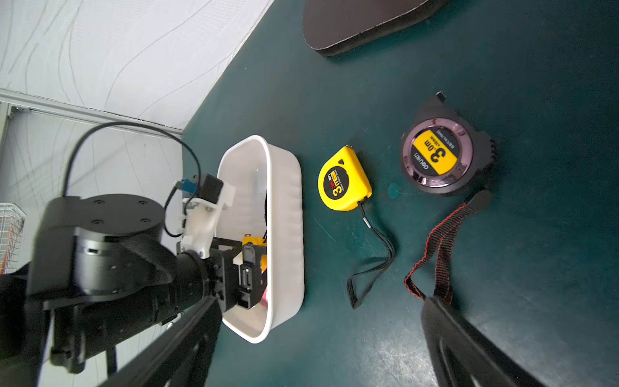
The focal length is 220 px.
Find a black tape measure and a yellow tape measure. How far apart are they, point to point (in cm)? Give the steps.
Black tape measure: at (448, 157), depth ≈ 15.6 cm
Yellow tape measure: at (345, 187), depth ≈ 23.3 cm
Difference across the image ≈ 6.6 cm
Depth difference = 23.3 − 15.6 = 7.7 cm
Straight-line distance = √(difference across the image² + depth difference²) = √(6.6² + 7.7²) = 10.1 cm
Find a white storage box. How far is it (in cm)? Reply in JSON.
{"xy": [261, 168], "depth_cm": 40.1}
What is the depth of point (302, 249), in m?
0.302
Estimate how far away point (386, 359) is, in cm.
21.2
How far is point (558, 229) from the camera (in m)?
0.142
